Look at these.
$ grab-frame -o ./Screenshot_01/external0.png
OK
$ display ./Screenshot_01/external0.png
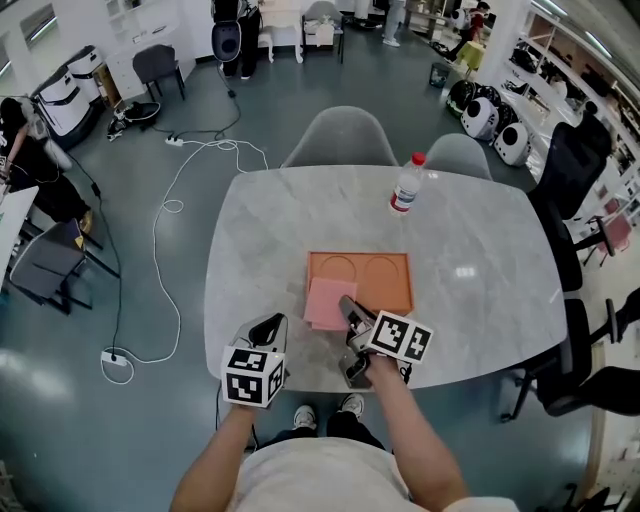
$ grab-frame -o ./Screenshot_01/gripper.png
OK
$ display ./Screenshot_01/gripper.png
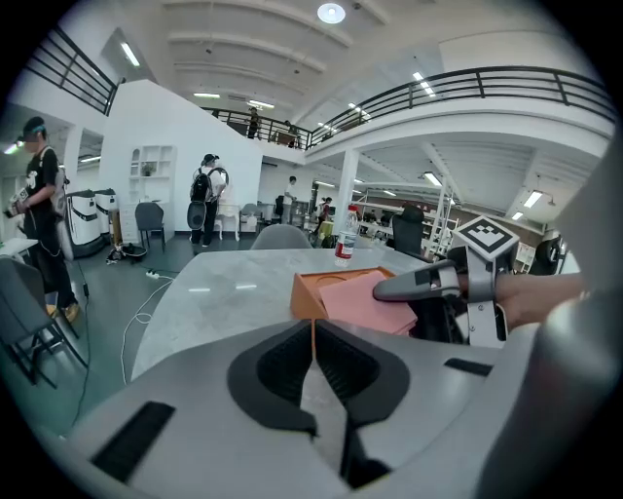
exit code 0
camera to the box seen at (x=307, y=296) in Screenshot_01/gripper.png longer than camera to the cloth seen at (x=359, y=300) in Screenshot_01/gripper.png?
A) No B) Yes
B
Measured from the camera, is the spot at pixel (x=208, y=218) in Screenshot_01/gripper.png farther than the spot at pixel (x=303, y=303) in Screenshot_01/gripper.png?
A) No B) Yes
B
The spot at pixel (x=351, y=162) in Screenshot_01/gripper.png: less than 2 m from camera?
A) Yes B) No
B
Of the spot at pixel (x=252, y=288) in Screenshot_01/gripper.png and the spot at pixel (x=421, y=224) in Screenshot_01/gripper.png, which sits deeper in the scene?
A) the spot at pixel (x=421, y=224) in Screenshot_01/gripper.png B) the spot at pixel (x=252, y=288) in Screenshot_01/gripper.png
A
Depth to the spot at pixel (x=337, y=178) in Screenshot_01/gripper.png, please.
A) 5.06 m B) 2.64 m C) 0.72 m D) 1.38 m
A
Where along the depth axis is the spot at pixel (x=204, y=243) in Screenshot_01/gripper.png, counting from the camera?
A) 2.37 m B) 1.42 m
A
